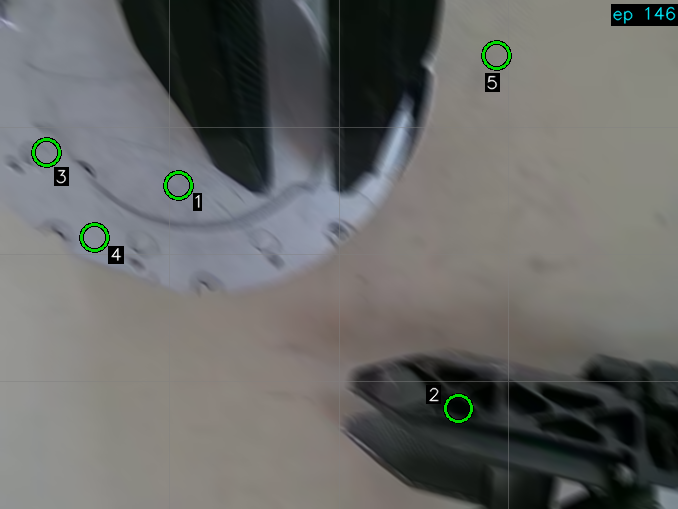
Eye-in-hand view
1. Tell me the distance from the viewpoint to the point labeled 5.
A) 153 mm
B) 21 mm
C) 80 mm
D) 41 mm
A) 153 mm
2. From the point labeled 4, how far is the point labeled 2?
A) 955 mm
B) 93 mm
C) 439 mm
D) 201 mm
B) 93 mm
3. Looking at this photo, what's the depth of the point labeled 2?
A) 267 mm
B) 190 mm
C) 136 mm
C) 136 mm
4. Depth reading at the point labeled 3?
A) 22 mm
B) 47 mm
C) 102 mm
C) 102 mm
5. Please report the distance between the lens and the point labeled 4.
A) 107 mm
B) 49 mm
A) 107 mm
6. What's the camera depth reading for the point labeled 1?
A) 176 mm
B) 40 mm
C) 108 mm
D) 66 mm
C) 108 mm
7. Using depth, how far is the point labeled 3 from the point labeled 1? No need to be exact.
24 mm.
